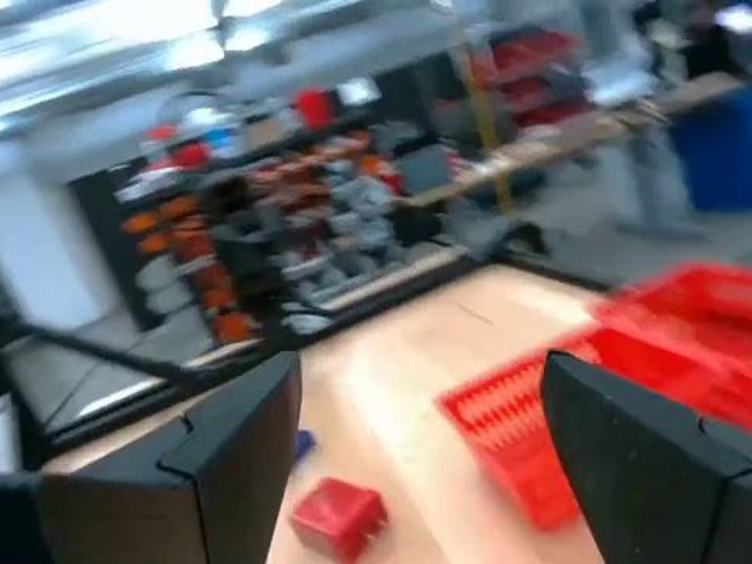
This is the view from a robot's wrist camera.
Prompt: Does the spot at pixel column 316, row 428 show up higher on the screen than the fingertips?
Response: no

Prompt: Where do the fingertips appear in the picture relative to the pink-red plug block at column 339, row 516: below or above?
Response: above

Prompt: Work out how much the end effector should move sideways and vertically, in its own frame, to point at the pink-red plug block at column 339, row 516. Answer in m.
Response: left 0.031 metres, down 0.206 metres

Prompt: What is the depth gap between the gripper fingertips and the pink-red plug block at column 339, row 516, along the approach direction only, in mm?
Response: 164 millimetres

